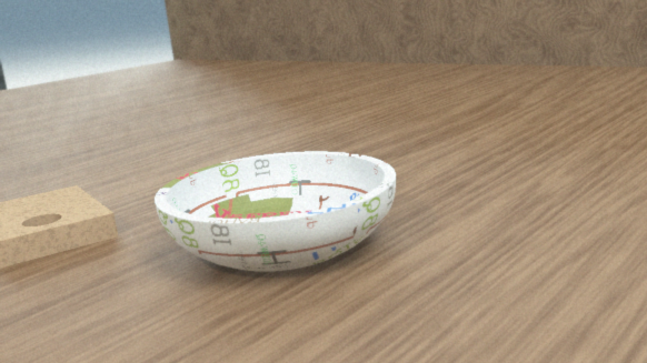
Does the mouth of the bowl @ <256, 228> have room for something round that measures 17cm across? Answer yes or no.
no
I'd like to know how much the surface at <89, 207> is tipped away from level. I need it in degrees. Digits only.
0
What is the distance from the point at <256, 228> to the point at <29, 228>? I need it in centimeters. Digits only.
12
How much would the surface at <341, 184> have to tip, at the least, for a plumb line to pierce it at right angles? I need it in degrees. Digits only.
59
